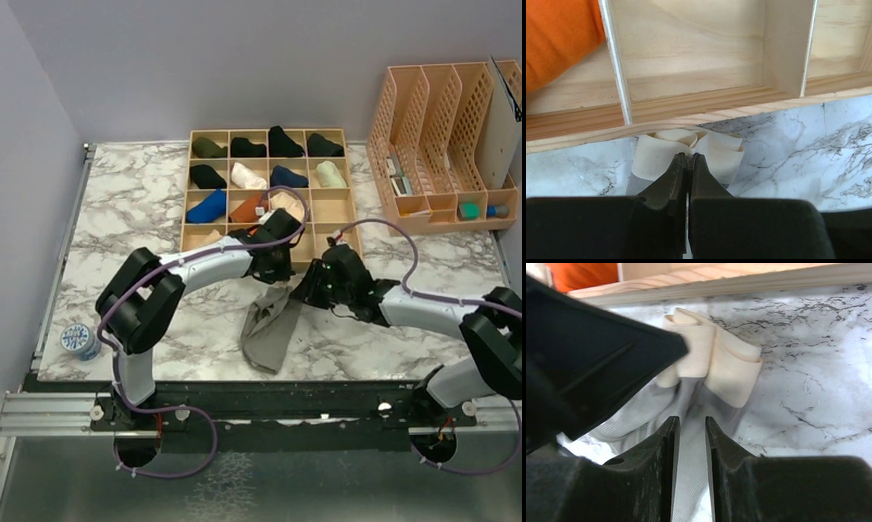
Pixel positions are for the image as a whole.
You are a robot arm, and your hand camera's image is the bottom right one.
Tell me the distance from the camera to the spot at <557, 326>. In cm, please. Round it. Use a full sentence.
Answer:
The spot at <557, 326> is at a depth of 9 cm.
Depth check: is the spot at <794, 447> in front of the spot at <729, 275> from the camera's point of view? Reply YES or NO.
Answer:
NO
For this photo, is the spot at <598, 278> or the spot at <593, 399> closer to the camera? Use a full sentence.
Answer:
Between the spot at <593, 399> and the spot at <598, 278>, the nearer to the camera turns out to be the spot at <593, 399>.
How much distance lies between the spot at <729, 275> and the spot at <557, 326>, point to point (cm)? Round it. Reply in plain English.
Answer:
Straight-line distance, the spot at <729, 275> to the spot at <557, 326>: 8 cm.
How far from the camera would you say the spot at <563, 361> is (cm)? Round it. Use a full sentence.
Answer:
The range from the camera to the spot at <563, 361> is 10 cm.
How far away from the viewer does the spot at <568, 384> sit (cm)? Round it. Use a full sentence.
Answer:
The distance from the camera to the spot at <568, 384> is 9 cm.
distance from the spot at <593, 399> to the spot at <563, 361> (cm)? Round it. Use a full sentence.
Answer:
The actual distance between the spot at <593, 399> and the spot at <563, 361> is close to 2 cm.
